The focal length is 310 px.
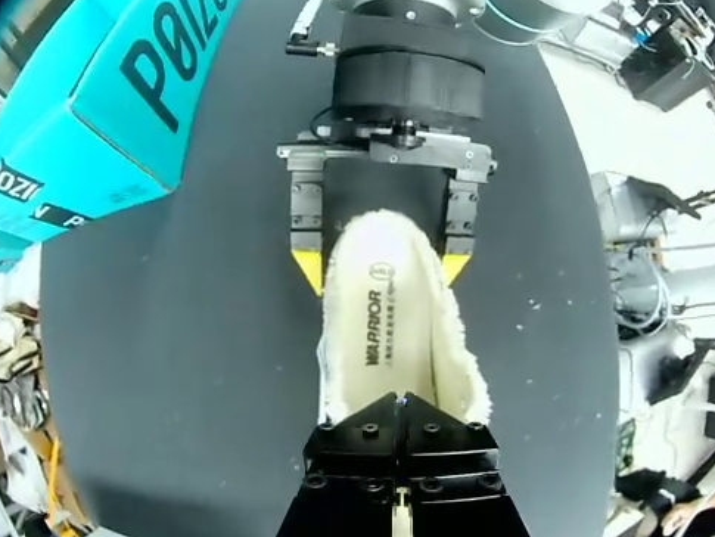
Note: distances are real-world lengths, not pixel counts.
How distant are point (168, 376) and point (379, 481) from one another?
0.233m

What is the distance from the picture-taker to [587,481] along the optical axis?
0.682ft

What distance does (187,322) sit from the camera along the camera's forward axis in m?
0.229

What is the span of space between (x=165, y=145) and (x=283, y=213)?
0.137 m

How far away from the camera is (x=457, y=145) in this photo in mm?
172

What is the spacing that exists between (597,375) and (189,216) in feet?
1.360

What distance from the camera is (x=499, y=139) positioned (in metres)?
0.266

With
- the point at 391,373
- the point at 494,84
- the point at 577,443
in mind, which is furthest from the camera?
the point at 494,84

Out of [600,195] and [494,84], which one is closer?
[494,84]

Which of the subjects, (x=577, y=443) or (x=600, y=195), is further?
(x=600, y=195)

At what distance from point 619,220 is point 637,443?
1.124 meters

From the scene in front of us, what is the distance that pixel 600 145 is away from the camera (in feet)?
3.709

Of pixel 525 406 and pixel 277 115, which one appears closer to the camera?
pixel 525 406

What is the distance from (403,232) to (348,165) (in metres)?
0.095

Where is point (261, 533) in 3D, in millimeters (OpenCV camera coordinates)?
(-99, 235, 198)

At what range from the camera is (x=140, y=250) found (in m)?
0.238

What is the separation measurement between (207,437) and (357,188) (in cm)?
24.5

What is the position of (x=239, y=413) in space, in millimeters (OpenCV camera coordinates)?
(-98, 113, 219)

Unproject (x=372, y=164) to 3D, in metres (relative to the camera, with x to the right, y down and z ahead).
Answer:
(0.011, -0.088, 0.256)

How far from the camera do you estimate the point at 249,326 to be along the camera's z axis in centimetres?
23.1

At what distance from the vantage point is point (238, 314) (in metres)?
0.232

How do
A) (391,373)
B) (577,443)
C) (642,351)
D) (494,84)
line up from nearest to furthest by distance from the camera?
1. (391,373)
2. (577,443)
3. (494,84)
4. (642,351)

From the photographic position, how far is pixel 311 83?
10.63 inches
